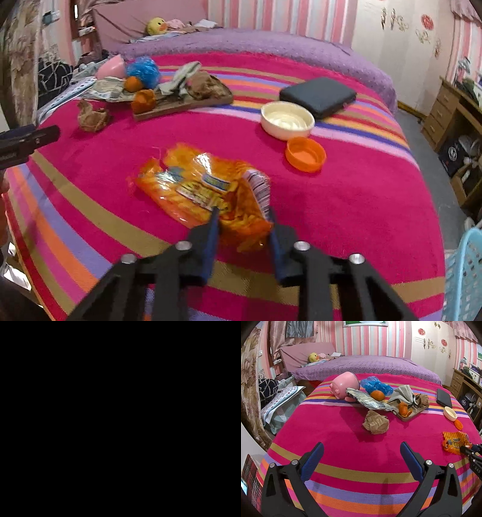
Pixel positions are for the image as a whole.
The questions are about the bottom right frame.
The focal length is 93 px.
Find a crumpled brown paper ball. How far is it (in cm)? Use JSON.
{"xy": [376, 423], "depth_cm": 16.5}
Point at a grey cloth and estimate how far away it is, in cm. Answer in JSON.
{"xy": [402, 394], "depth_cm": 25.3}
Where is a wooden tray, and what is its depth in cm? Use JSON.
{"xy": [416, 413], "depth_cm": 21.3}
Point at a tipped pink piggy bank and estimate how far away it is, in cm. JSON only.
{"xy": [345, 386], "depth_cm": 24.7}
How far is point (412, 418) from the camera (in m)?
0.21
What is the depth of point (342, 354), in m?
2.43
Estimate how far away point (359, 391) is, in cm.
24.8
